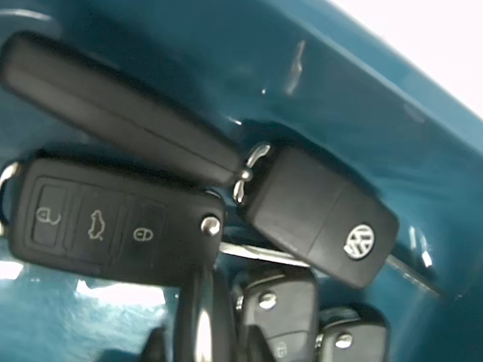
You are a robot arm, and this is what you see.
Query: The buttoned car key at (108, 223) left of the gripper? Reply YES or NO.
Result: YES
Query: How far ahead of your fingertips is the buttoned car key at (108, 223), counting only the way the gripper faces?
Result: The buttoned car key at (108, 223) is 1.5 cm ahead.
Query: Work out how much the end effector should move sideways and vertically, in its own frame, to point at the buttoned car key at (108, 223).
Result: The in-plane displacement from the gripper axis to the buttoned car key at (108, 223) amounts to 2.7 cm to the left and 2.7 cm up.
